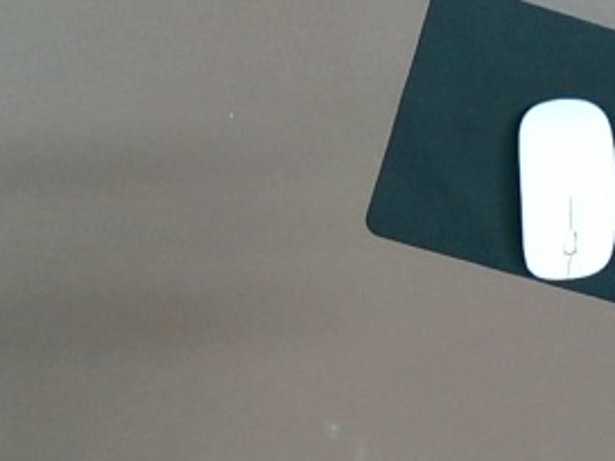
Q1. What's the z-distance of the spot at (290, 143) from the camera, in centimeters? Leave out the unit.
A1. 53.7

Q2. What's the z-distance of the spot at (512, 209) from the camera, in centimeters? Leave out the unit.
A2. 53.9

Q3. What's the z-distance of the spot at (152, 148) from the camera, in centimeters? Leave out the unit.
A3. 54.2

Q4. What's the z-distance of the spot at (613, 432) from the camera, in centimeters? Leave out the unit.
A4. 57.1

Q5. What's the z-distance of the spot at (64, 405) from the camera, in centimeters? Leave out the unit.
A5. 58.6

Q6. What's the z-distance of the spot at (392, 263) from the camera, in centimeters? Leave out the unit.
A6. 55.2

